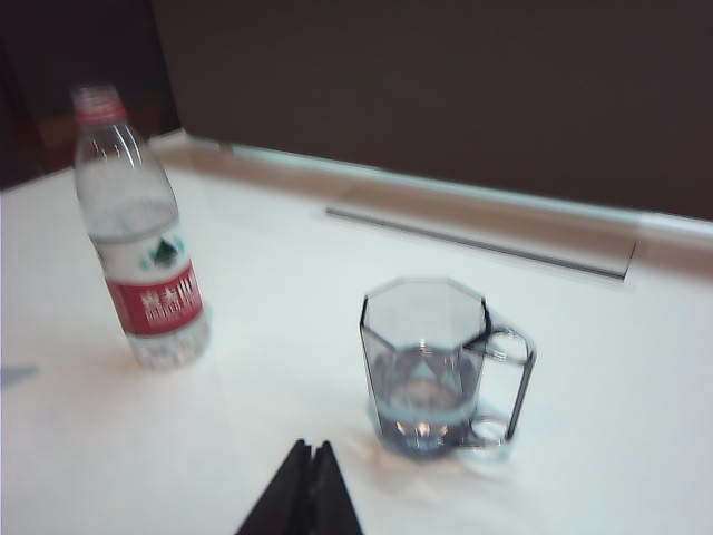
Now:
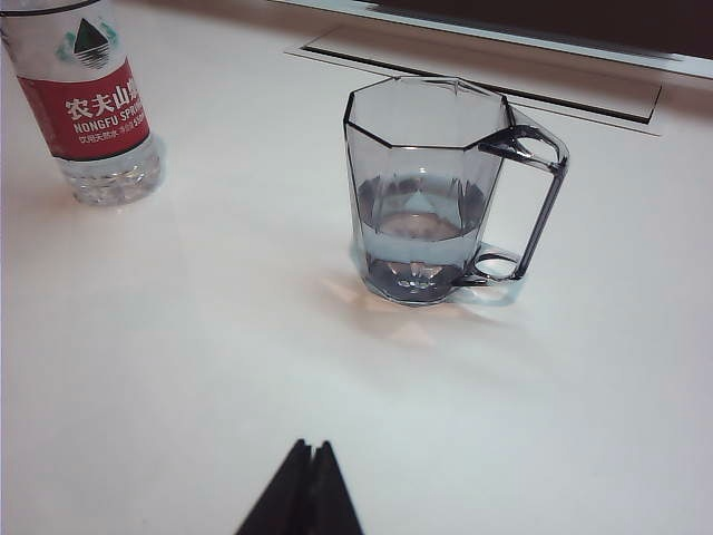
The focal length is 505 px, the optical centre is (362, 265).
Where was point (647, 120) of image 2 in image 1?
[623, 276]
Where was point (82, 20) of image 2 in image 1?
[161, 240]
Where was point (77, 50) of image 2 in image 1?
[155, 261]
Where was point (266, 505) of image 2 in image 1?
on the gripper
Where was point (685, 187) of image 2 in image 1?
[658, 343]
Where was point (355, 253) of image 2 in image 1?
[370, 412]
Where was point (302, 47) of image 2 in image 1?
[326, 212]
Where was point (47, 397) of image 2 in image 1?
out of view
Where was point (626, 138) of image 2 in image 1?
[605, 294]
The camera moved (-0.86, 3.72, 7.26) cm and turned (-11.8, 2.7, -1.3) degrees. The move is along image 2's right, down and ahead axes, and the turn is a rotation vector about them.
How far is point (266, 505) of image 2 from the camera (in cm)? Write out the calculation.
Same point in image 1: it moves with the camera, so can't triangulate
Estimated depth ≈ 8.0 cm
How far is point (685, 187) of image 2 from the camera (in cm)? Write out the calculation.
Same point in image 1: (658, 343)
Lens distortion: small
Corrected for the turn = (658, 343) rotated by (11.8, -2.7, 1.3) degrees = (623, 244)
Shift in x = 623 − 685 = -62 px
Pixels from centre = 623 − 362 = 261 px
Depth = (focal length × move right − pixels from centre × move ahead) ÷ shift = (505 × (-0.86) − 261 × 7.26) ÷ (-62) = (-434.3 − 1894.86) ÷ (-62) = -2329.16 ÷ (-62) = 37.6 cm
